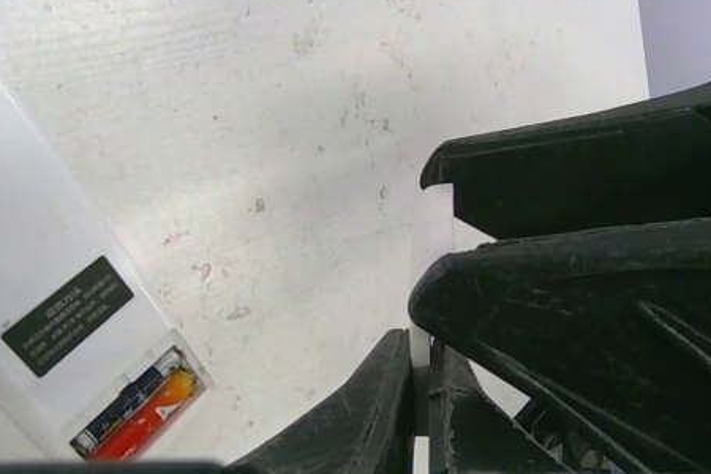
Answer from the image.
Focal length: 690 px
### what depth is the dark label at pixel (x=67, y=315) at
7.9 inches

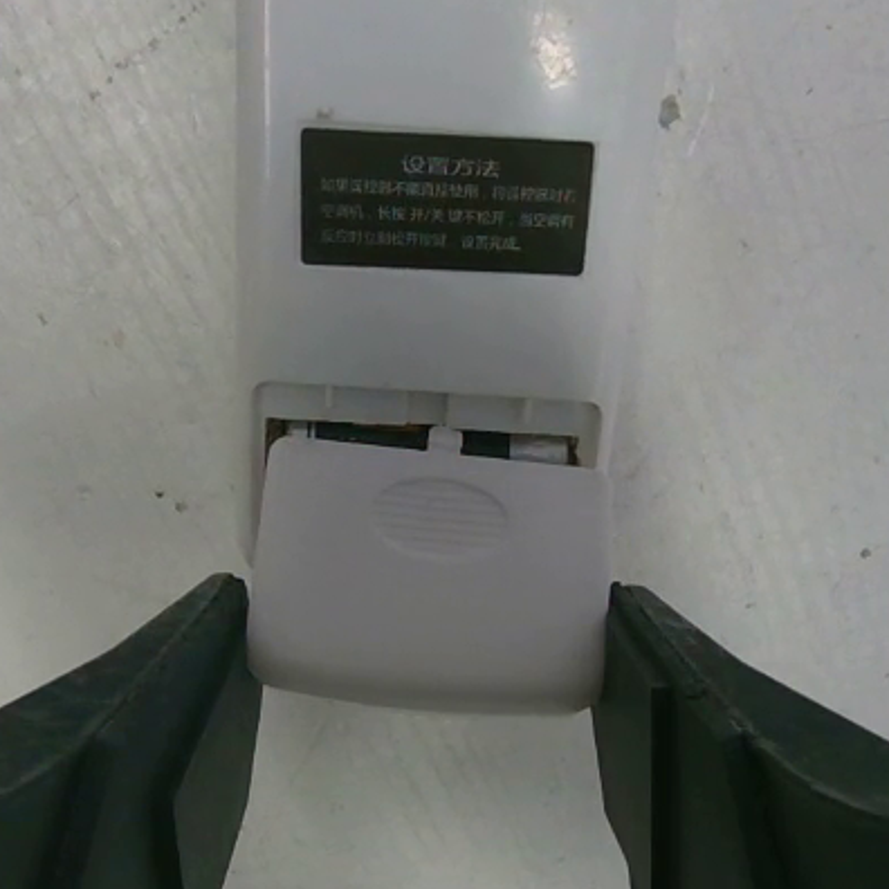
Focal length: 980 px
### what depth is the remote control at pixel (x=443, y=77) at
4.7 inches

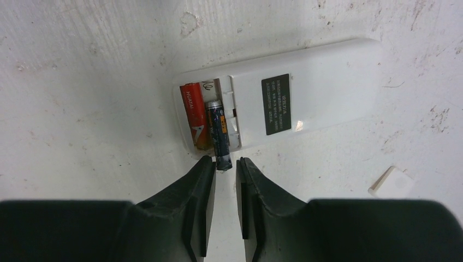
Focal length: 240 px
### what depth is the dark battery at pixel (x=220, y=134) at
5.5 inches

